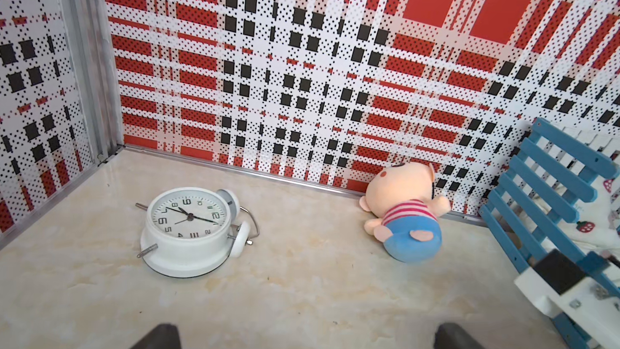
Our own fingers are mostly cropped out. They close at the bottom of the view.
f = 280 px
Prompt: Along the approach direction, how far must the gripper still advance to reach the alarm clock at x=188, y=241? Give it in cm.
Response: About 19.9 centimetres, forward only.

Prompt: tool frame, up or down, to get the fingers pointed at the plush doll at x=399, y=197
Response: In the tool frame, the vertical direction toward the plush doll at x=399, y=197 is down.

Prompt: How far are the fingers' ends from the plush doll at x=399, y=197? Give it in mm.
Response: It's 393 millimetres.

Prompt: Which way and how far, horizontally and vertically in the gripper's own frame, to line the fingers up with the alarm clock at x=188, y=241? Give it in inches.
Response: Move the gripper 5.2 inches left and 4.7 inches down.

